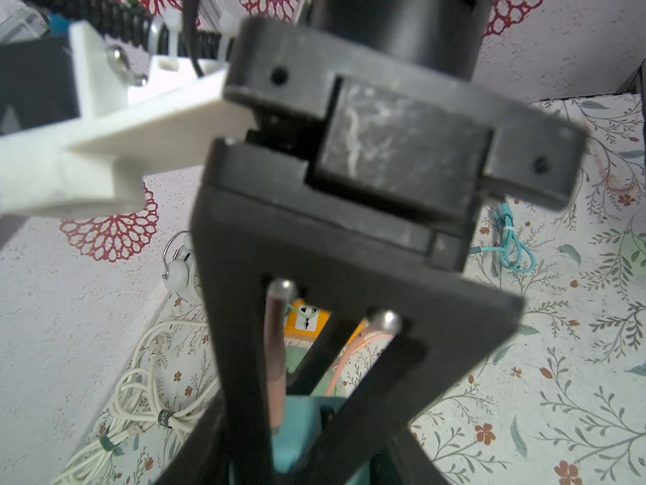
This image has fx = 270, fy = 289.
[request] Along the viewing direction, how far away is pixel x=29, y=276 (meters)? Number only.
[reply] 0.398
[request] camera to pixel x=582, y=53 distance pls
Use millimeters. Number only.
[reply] 435
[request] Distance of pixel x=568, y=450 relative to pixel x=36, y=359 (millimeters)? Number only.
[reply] 717
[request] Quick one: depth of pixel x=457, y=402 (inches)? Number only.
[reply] 12.3
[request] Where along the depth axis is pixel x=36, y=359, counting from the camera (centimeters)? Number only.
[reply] 41.9
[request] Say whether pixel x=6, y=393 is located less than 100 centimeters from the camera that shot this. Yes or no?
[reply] Yes.
